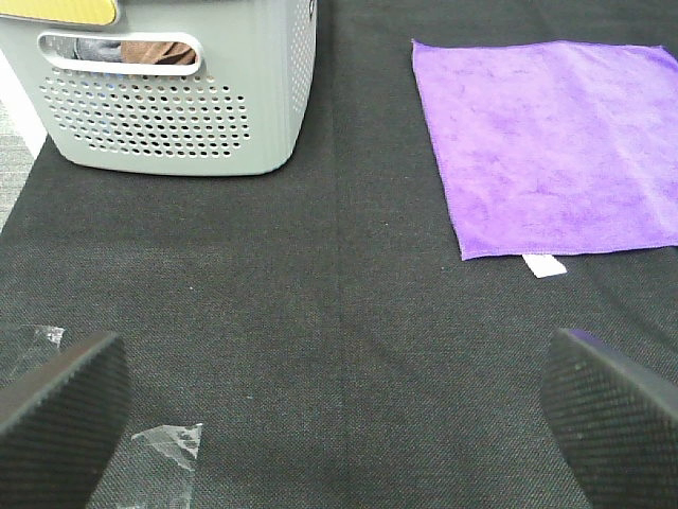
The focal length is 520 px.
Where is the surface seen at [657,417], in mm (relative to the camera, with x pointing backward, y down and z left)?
(-84, 30, -51)

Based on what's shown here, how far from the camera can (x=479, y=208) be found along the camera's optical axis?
465 millimetres

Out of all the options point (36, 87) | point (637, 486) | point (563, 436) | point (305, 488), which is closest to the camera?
point (637, 486)

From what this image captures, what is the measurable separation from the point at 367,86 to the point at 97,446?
1.742 feet

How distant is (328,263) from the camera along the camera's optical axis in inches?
16.85

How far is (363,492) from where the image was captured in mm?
318

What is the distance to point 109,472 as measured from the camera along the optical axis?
12.66 inches

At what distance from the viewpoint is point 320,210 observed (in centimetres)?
46.6

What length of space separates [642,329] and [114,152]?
0.452 metres

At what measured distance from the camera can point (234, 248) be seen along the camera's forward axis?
0.436 m

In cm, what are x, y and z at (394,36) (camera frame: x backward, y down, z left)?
(-65.7, -24.4, -7.2)

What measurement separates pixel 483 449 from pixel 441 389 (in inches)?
1.76

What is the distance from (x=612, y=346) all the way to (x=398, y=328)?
155 millimetres

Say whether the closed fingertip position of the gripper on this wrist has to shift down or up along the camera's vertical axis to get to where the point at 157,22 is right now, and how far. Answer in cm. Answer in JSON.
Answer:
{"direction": "up", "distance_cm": 17.3}

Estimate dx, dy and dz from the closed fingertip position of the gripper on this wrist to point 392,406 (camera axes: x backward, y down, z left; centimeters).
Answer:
(-23.1, 8.6, -3.7)

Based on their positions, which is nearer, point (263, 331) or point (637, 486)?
point (637, 486)

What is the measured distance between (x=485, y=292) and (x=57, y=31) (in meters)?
0.364

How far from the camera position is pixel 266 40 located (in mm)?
379

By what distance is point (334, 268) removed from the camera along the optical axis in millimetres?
424

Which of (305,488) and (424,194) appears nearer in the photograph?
(305,488)

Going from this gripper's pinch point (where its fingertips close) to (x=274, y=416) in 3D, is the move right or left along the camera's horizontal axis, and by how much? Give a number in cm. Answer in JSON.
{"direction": "left", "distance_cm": 4.1}

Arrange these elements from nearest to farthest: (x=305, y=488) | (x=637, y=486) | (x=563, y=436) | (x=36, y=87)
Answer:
(x=637, y=486) → (x=563, y=436) → (x=305, y=488) → (x=36, y=87)

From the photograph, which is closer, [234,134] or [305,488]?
[305,488]

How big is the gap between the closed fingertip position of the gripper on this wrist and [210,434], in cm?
25.3

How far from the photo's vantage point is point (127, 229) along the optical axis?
0.448m

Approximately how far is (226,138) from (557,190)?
29.8cm

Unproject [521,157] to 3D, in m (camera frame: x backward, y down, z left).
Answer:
(-0.503, -0.071, -0.177)
